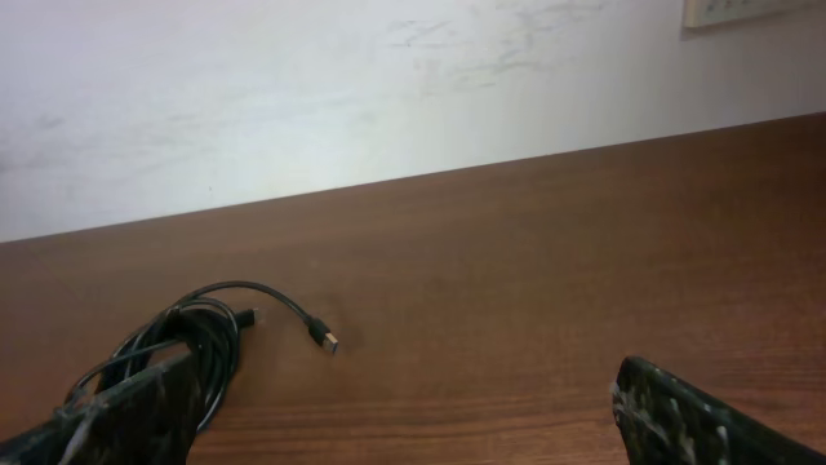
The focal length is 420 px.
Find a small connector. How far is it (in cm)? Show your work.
Pixel: (323, 336)
Edge pixels: (309, 319), (335, 352)
Apparent span = √((335 - 309)² + (352 - 319)²) = 42 px
True span ≈ 3.7 cm
Depth = focal length · true span / apparent span = 420 · 3.7 / 42 = 37.0 cm
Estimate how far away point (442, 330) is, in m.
0.347
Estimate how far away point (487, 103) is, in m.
0.574
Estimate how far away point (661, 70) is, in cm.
54.6
